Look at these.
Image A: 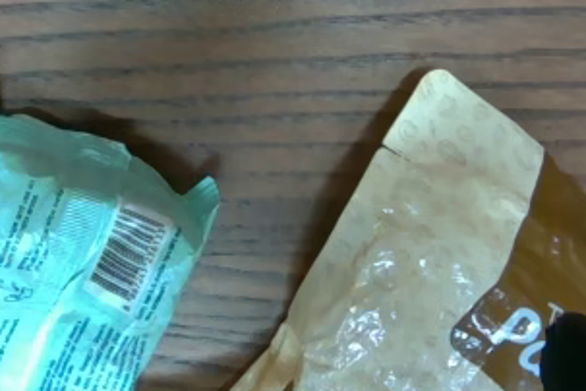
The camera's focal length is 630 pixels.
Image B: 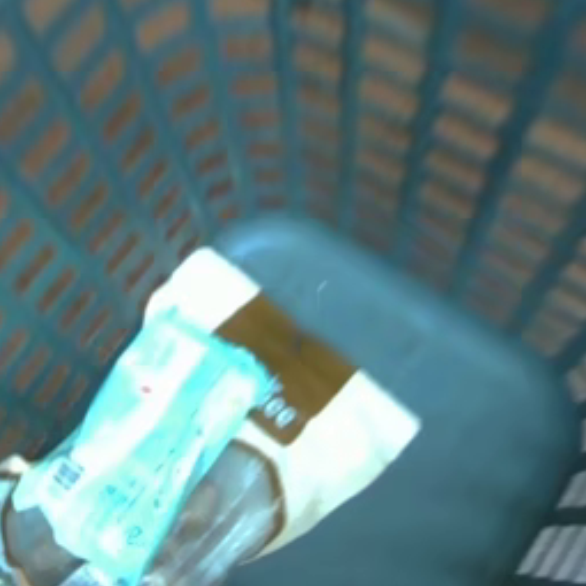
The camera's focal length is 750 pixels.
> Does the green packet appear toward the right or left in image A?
left
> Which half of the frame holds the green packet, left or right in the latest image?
left
